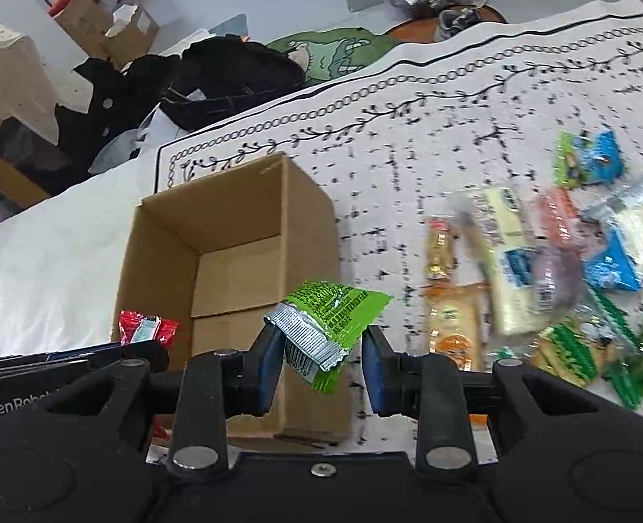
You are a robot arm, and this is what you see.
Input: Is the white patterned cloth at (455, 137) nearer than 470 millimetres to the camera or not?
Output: yep
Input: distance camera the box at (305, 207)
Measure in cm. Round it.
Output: 32 centimetres
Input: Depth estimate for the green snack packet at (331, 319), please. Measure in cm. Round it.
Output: 14 centimetres
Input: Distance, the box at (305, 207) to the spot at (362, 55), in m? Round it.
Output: 1.01 metres
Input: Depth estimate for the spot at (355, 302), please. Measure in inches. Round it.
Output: 6 inches
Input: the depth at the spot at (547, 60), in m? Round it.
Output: 0.35 metres
